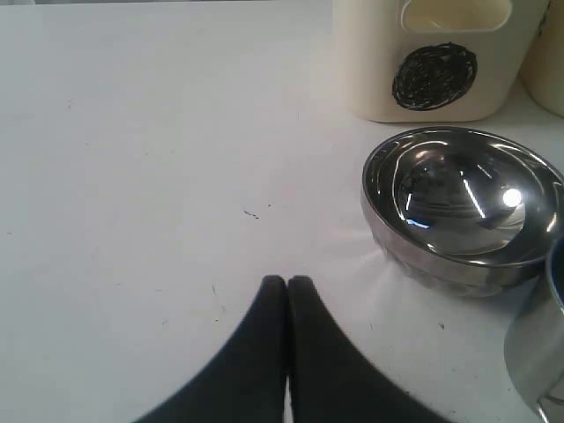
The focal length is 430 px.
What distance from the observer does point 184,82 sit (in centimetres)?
47.8

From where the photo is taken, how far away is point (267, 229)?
12.06 inches

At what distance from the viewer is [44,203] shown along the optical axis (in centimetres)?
33.1

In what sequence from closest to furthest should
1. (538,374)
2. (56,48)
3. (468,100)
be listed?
(538,374) → (468,100) → (56,48)

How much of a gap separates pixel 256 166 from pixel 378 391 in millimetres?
301

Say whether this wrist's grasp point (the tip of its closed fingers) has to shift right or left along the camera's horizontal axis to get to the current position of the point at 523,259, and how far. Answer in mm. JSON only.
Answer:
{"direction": "right", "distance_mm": 118}

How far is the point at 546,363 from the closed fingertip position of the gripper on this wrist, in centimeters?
13.8

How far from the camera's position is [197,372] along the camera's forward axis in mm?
230

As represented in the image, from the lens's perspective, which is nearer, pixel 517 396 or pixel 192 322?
pixel 517 396

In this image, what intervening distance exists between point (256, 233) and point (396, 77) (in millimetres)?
174

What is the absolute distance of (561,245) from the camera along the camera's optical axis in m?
0.202

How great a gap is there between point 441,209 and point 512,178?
0.044 metres

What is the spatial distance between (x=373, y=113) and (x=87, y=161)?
0.253 metres

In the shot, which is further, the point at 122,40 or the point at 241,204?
the point at 122,40

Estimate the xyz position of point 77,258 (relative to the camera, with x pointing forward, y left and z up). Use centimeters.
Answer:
(29.0, 13.5, -4.4)

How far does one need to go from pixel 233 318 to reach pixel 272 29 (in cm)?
44.2

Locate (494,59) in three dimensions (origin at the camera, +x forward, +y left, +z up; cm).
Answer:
(34.4, -16.8, 10.4)

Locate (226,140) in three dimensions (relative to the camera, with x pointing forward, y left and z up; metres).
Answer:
(0.391, 0.049, 0.046)

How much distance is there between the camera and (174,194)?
33.7cm

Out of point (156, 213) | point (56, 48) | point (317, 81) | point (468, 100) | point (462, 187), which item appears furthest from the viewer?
point (56, 48)

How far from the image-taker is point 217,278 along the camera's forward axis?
0.903ft

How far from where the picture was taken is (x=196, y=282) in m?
0.273

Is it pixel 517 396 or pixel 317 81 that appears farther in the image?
pixel 317 81

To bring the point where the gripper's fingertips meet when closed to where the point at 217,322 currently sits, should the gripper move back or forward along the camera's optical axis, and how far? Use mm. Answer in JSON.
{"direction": "forward", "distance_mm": 132}

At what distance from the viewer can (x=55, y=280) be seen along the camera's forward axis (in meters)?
0.277

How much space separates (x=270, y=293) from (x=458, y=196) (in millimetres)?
201

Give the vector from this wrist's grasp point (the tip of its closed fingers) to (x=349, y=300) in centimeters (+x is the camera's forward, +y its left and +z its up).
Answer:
(14.2, -4.0, -3.3)
